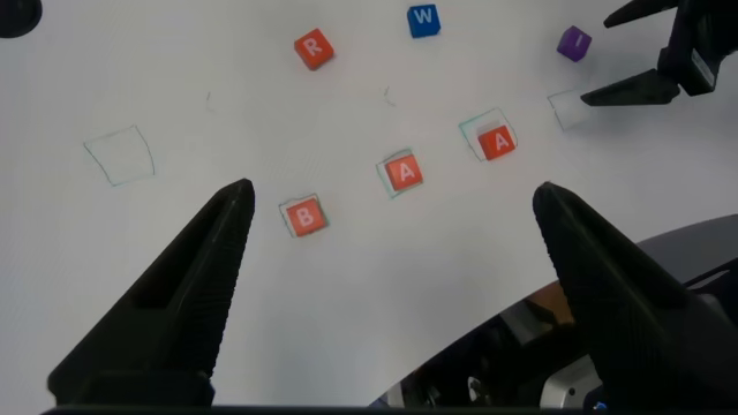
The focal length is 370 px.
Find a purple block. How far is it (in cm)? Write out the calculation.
Location: (574, 42)
Edges: (567, 55), (582, 31)
Span in pixels = sqrt((582 - 567)**2 + (55 - 31)**2) = 28 px
Physical span ~ 3.2 cm
Distance = focal length * physical span / span in pixels = 370 * 3.2 / 28 = 42.3 cm
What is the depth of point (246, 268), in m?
0.366
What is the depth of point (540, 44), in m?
0.449
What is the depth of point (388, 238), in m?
0.394
